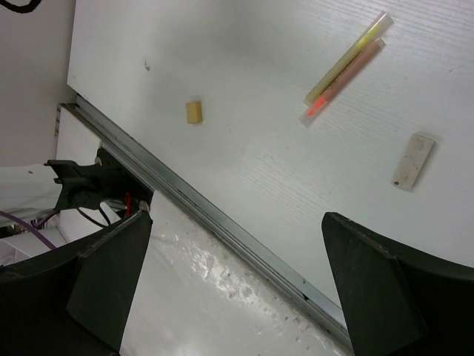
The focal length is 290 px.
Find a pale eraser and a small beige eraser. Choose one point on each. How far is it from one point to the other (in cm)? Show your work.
Pale eraser: at (413, 161), depth ~ 28.8 cm
Small beige eraser: at (193, 113), depth ~ 45.3 cm
Difference in the image plane ~ 25.6 cm
Depth difference = 45.3 - 28.8 = 16.5 cm
Distance = sqrt(difference in the image plane**2 + depth difference**2) = sqrt(25.6**2 + 16.5**2) = 30.5 cm
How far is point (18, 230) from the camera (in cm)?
79.8
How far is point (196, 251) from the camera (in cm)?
50.9
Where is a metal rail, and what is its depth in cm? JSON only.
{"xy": [222, 226], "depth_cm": 48.1}
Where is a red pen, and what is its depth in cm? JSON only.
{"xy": [350, 75], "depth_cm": 31.6}
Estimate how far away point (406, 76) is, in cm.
28.9
